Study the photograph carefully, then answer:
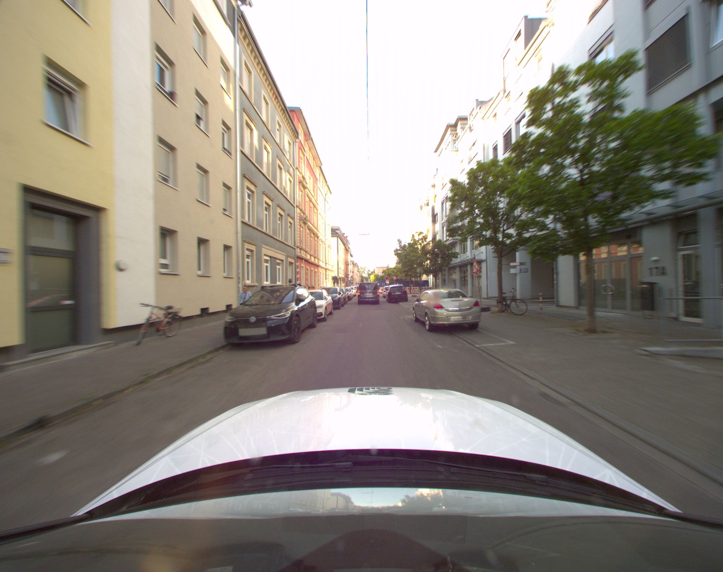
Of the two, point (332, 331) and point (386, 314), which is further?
point (386, 314)

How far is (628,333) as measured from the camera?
7.01m

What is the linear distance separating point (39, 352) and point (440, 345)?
8.64m

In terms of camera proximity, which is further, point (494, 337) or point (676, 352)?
point (494, 337)

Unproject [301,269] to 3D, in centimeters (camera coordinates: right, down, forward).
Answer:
(-612, -137, 2544)

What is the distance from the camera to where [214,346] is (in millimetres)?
7113

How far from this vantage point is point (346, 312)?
16.2 meters

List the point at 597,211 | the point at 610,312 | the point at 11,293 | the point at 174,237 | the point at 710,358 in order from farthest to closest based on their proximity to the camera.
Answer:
the point at 610,312
the point at 174,237
the point at 597,211
the point at 710,358
the point at 11,293

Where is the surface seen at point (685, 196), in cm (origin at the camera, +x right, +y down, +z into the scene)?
(1036, -282, 879)

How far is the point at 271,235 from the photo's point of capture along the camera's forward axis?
17.9 meters

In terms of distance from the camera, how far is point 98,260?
6478mm

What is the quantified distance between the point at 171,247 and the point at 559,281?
1798 cm

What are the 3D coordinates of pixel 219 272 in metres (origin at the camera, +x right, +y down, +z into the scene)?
(-6.22, -0.49, 11.44)

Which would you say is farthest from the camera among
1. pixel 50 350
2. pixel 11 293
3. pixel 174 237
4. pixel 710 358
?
pixel 174 237

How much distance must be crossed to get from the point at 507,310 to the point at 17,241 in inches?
607

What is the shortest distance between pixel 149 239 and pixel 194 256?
1.99m

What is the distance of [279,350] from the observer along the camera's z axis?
6.74m

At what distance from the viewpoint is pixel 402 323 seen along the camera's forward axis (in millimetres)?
11136

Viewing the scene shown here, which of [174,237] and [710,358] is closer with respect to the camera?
[710,358]

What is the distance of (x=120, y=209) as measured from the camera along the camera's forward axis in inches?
274

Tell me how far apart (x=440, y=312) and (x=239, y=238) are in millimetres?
10598

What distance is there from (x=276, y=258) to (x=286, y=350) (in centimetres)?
1345

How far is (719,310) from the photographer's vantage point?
544 centimetres
